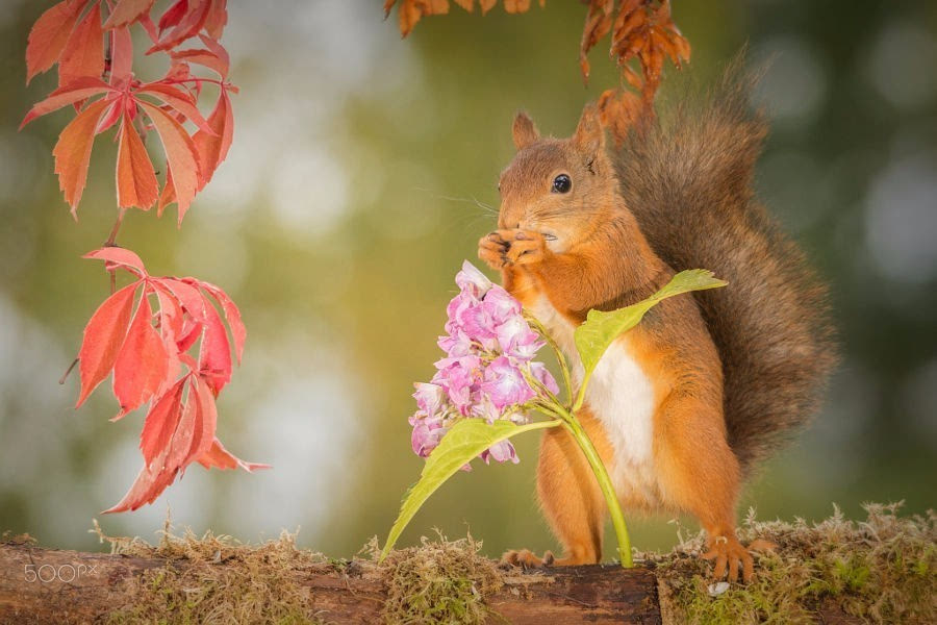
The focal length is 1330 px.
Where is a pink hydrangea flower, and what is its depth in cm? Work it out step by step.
Position in the image: (479, 367)
Edge pixels: (464, 467), (500, 288)
Size in the image = √((500 - 464)² + (467 - 288)²) = 183 px
Physical size ≈ 8.0 cm
Distance = focal length × physical size / size in the image = 1330 × 8.0 / 183 = 58.1 cm
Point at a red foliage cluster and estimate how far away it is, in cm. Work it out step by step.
Position in the image: (162, 366)
Edge pixels: (133, 253), (179, 474)
Size in the image = √((179 - 133)² + (474 - 253)²) = 226 px
Physical size ≈ 10.1 cm
Distance = focal length × physical size / size in the image = 1330 × 10.1 / 226 = 59.4 cm
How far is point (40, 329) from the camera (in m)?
0.861
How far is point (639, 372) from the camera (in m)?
0.631
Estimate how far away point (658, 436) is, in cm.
61.7
